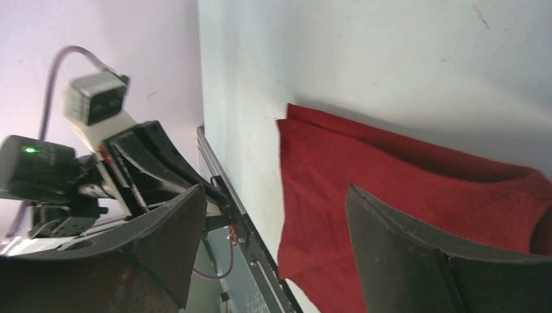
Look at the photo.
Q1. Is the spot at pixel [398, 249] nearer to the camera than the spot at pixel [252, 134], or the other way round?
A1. spot at pixel [398, 249]

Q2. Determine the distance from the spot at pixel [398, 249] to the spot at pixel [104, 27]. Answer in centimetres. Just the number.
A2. 72.6

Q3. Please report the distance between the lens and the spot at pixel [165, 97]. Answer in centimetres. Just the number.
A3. 75.1

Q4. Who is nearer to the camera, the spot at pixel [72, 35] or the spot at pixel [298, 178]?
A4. spot at pixel [298, 178]

